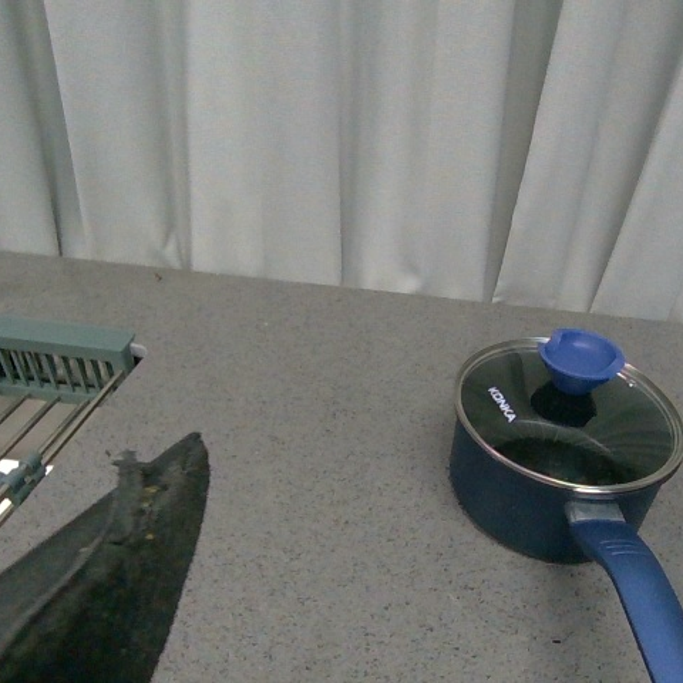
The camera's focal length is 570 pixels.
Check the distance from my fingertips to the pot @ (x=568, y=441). Roughly 31.4 cm.
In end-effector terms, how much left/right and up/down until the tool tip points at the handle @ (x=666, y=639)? 11.6 cm right and 17.7 cm down, roughly.
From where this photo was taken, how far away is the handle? 25.8 cm or so.
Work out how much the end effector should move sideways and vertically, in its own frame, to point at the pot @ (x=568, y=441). It's 11.2 cm right and 18.4 cm down in the gripper's frame.
